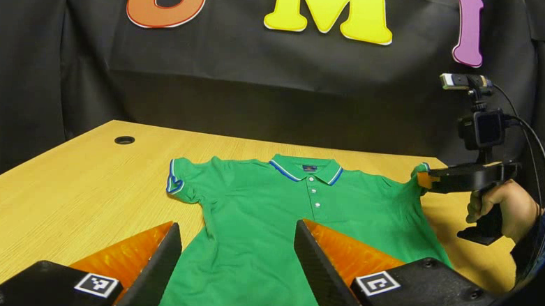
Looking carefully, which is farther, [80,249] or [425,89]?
[425,89]

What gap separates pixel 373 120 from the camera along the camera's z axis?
60.4cm

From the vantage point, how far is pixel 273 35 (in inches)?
19.33

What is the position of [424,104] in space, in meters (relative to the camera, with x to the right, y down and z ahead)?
(0.496, -0.150, 0.583)

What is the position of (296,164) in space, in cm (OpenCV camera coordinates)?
(5.5, 3.0, 51.5)

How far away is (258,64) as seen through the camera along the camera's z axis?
52.5 centimetres

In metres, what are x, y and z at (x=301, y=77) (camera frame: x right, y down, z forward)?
(0.079, -0.216, 0.540)

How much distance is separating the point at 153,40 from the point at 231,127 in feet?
1.219

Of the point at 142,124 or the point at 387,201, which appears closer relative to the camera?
the point at 387,201

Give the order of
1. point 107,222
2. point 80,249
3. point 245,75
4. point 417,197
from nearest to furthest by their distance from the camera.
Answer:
point 80,249
point 107,222
point 417,197
point 245,75

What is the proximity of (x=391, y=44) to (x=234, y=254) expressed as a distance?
2.151ft

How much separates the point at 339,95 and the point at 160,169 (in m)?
0.490

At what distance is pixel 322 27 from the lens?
18.69 inches

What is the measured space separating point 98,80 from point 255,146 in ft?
1.919

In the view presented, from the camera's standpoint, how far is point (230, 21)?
47.1cm

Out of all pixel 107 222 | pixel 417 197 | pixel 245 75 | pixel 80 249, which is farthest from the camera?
pixel 245 75

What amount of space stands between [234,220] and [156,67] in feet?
1.679

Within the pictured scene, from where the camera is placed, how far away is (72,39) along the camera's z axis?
1.395 ft

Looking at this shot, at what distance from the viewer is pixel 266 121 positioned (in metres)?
0.606

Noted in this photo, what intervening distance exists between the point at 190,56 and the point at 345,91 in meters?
0.430

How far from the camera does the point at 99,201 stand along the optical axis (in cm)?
28.9

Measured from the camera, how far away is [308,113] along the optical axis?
1.942ft
